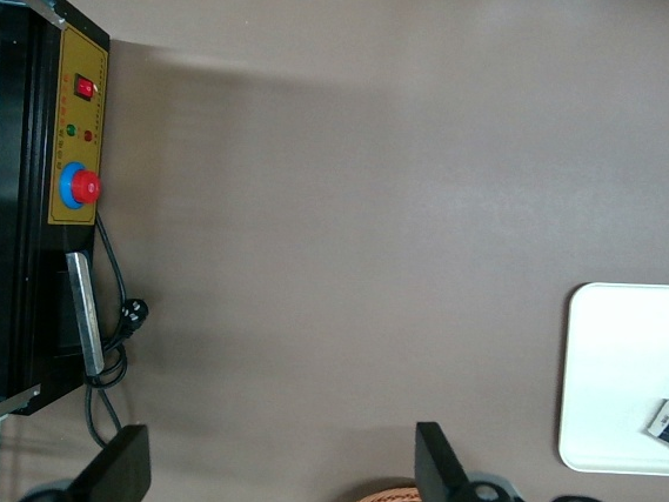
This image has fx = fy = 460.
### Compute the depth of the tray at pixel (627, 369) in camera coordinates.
Roughly 59.6 cm.

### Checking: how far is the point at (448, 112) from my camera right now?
Roughly 58.9 cm.

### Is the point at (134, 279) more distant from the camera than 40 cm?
Yes.

